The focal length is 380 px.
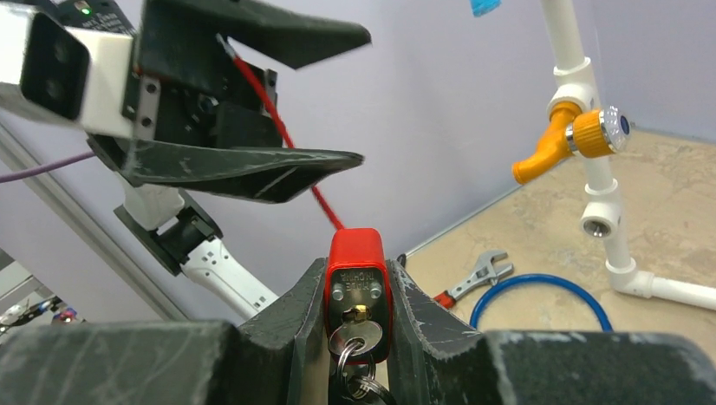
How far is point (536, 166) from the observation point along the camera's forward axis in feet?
1.03

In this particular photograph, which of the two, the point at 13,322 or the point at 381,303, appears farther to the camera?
the point at 13,322

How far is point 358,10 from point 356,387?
0.67 m

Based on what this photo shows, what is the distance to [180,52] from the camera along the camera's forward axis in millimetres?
218

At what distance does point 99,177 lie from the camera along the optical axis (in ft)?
2.10

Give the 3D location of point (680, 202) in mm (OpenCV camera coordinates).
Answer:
(503, 0, 572)

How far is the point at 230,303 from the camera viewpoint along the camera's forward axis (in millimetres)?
515

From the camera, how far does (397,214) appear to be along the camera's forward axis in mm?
817

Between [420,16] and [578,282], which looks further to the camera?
[420,16]

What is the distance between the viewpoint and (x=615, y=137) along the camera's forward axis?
27.4cm

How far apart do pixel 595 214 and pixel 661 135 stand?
0.47 m

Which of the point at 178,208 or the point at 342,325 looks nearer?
the point at 342,325

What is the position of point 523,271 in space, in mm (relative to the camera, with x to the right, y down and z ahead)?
(271, 112, 606)

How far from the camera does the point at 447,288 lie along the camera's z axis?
0.65 metres

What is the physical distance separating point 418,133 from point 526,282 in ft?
1.15

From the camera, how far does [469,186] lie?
2.744 ft

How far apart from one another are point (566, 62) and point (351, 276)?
0.36 metres

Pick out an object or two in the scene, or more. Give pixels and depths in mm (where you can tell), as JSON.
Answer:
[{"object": "red cable padlock", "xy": [358, 248]}, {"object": "silver key", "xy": [341, 342], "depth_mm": 99}]
